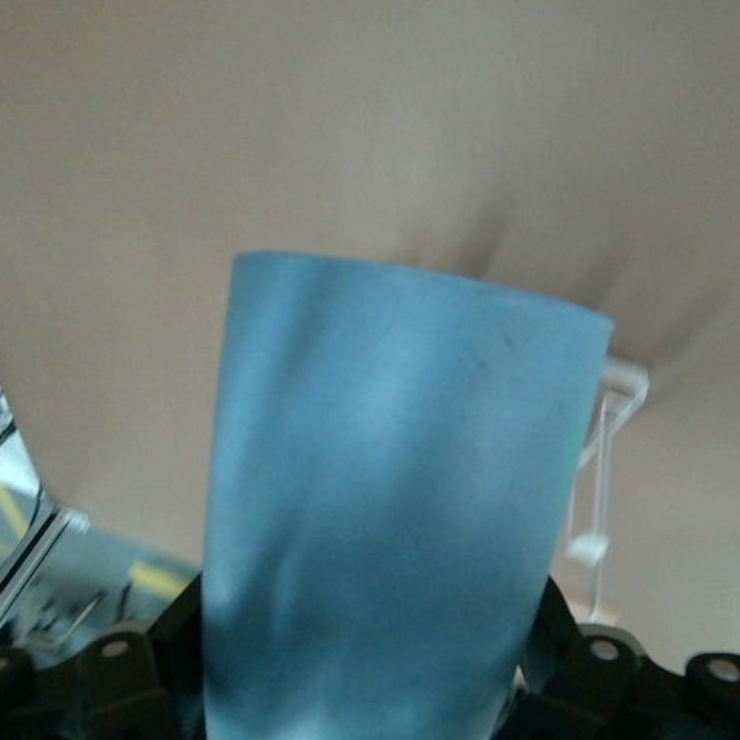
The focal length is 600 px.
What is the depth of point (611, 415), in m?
0.505
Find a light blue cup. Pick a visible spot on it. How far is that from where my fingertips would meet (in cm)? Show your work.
Where the fingertips would meet: pixel (375, 602), depth ~ 16.4 cm
Light blue cup: pixel (403, 407), depth ~ 8.3 cm
Ahead = object depth - fingertip depth = 8.3 - 16.4 = -8.1 cm
Right of the fingertips ~ 0.9 cm
Down from the fingertips ~ -5.8 cm
Straight-line distance = sqrt(ahead**2 + right**2 + down**2) = sqrt((-8.1)**2 + 0.9**2 + (-5.8)**2) = 10.0 cm
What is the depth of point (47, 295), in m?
0.583
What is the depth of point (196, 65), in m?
0.375
